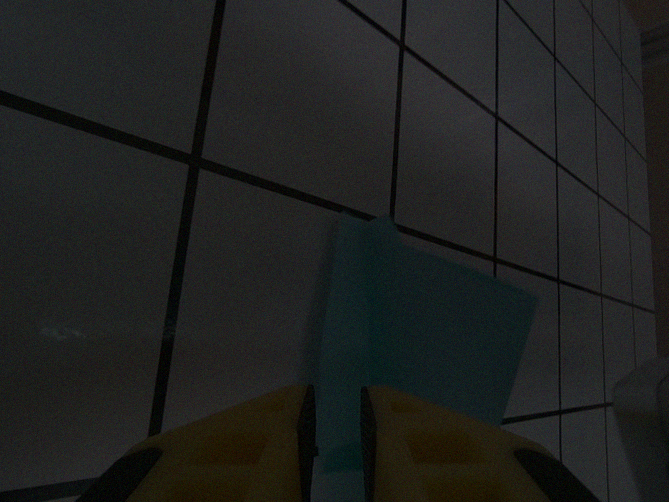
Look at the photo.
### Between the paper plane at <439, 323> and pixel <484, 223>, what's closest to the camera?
paper plane at <439, 323>

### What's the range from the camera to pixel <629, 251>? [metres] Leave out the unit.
0.469

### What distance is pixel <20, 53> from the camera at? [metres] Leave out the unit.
0.111

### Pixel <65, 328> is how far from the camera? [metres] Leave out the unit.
0.113

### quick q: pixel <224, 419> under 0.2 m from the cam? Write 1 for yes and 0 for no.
1

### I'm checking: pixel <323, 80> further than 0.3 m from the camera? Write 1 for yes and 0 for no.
0

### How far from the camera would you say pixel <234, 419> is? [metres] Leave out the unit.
0.074

